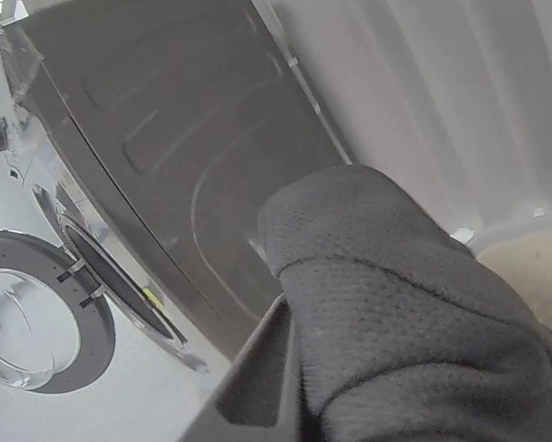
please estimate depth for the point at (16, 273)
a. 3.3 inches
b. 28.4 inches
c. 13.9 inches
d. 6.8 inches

b

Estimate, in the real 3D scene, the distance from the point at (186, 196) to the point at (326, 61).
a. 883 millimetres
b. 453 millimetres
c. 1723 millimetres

b

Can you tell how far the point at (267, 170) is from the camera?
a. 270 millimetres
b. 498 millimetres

b

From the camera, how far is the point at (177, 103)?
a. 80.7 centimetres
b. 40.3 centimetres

b

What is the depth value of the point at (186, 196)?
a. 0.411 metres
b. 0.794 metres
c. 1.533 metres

a

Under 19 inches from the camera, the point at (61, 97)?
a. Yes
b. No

a

